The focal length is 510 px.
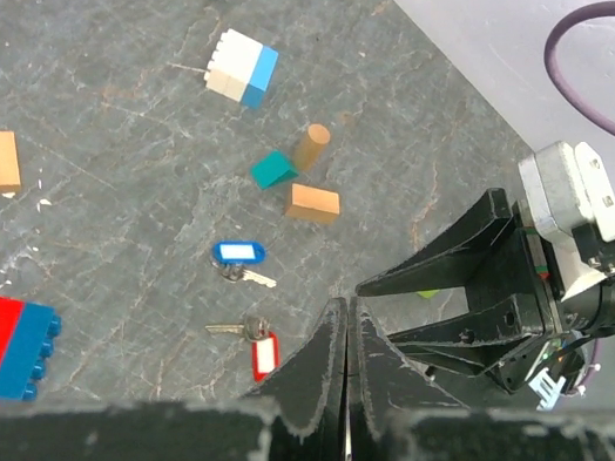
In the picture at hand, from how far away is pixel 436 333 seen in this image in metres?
0.296

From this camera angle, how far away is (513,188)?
67.5cm

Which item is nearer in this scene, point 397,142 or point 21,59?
point 21,59

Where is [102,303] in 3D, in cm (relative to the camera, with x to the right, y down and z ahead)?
(-15.8, 5.7, 40.8)

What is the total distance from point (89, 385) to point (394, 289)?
0.757 feet

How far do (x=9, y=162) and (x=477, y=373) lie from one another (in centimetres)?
38.6

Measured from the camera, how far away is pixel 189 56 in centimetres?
56.0

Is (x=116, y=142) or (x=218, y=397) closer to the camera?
(x=218, y=397)

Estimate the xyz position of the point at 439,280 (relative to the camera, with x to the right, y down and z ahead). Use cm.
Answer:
(8.9, 3.4, 33.5)

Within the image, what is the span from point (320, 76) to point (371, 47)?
0.379 ft

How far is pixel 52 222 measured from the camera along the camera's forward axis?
0.423 meters

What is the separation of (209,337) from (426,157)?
14.12 inches

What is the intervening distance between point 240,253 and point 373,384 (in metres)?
0.390

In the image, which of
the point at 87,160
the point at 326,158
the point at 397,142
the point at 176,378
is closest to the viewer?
the point at 176,378

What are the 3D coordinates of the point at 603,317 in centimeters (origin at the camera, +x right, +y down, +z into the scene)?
(17.3, 5.0, 27.8)

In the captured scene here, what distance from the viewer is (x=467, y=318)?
11.06 inches

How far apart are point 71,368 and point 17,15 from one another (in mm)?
339

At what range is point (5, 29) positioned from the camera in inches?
19.30

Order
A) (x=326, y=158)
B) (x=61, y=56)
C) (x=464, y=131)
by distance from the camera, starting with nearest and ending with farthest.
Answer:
(x=61, y=56) → (x=326, y=158) → (x=464, y=131)

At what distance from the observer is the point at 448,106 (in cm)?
70.4

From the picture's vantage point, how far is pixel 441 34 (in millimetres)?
787

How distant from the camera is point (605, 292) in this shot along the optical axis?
0.894ft

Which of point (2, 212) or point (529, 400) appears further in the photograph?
point (529, 400)
